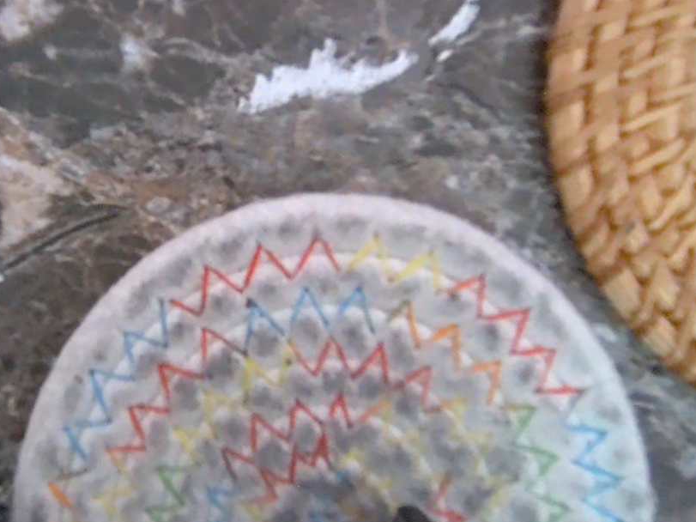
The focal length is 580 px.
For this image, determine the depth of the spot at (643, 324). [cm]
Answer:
about 11.6 centimetres
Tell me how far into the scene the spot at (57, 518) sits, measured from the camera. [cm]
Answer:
about 8.6 centimetres
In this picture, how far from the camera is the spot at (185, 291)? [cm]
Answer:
about 8.8 centimetres
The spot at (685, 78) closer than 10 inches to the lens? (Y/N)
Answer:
Y
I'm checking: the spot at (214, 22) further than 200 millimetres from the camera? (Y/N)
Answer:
N
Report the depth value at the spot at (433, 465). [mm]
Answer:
about 106 millimetres
